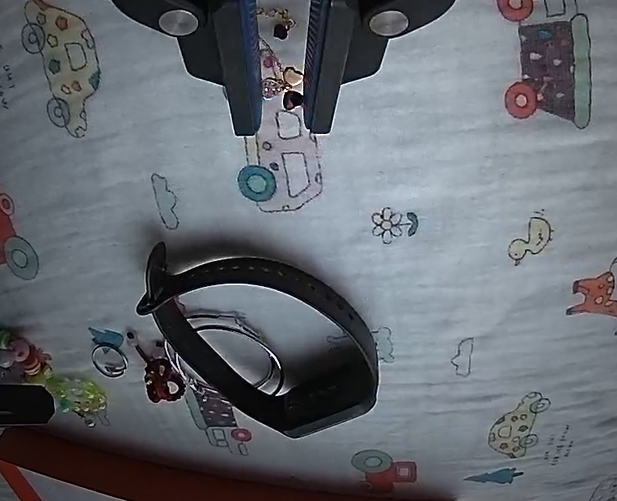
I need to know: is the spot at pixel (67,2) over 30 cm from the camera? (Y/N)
N.

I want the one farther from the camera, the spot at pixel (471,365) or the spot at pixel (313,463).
spot at pixel (313,463)

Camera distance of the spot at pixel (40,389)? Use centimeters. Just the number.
20.3

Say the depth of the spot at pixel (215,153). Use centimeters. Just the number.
15.9

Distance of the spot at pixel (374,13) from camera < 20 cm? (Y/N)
Y.

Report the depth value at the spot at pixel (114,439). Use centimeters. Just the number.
26.7

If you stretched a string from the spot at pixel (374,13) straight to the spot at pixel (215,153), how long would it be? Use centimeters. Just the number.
9.7

